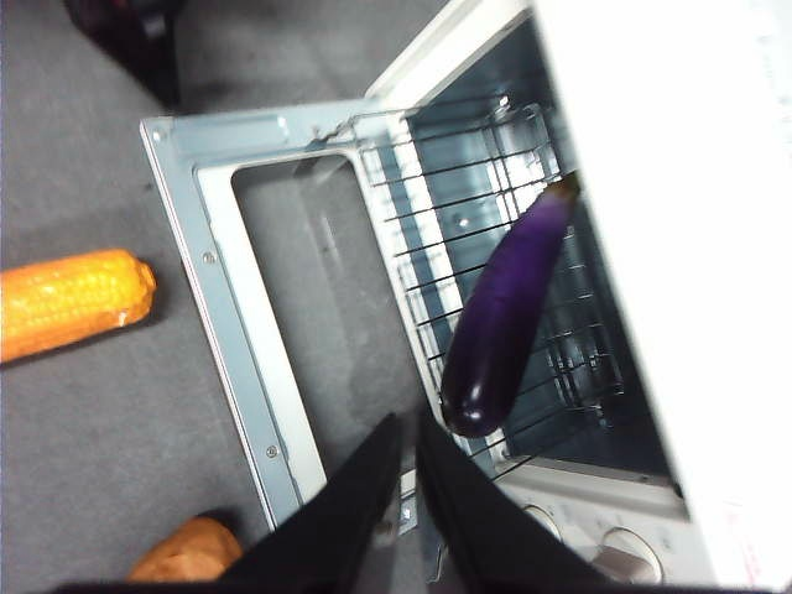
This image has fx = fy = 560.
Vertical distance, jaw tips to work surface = 26.9 cm
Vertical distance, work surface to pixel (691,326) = 20.3 cm
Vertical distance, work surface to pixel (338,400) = 0.0 cm
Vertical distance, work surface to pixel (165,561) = 4.0 cm
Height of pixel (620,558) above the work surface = 14.8 cm
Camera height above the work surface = 37.9 cm
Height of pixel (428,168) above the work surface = 3.7 cm
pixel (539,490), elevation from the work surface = 8.7 cm
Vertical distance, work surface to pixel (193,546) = 4.1 cm
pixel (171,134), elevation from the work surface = 5.2 cm
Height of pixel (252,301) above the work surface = 5.4 cm
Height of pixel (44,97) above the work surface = 0.0 cm
